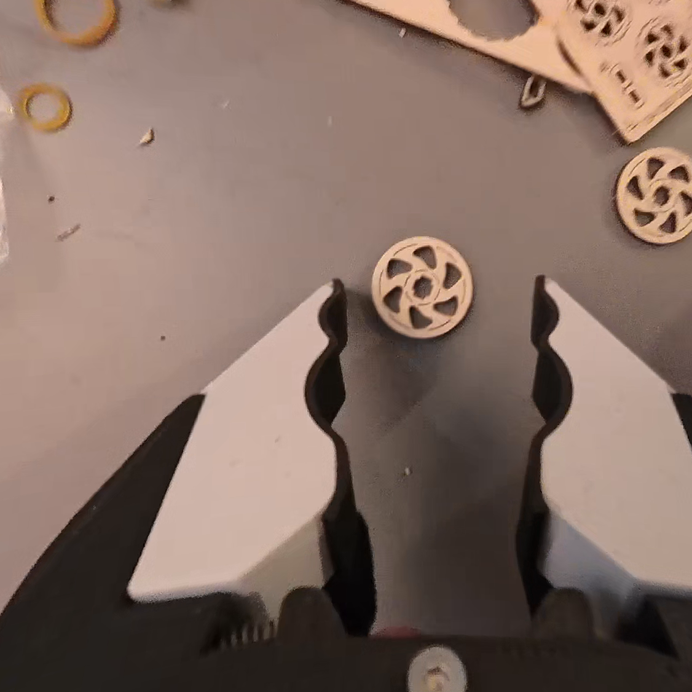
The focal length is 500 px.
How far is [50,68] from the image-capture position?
0.158 metres

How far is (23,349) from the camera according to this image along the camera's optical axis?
0.164 metres

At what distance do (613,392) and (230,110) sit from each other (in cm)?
13.5

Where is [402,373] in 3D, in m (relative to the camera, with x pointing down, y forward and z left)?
(0.009, 0.159, -0.020)

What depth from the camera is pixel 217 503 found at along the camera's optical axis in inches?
3.02

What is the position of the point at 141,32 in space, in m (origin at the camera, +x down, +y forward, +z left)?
(-0.091, 0.156, 0.056)

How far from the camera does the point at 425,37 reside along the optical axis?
15.1 cm

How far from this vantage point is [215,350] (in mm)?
162

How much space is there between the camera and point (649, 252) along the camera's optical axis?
15.2cm

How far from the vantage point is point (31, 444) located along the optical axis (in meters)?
0.166

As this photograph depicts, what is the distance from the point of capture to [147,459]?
0.086 metres

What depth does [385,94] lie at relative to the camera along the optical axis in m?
0.154

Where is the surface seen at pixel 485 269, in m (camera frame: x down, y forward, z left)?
(-0.026, 0.156, -0.047)
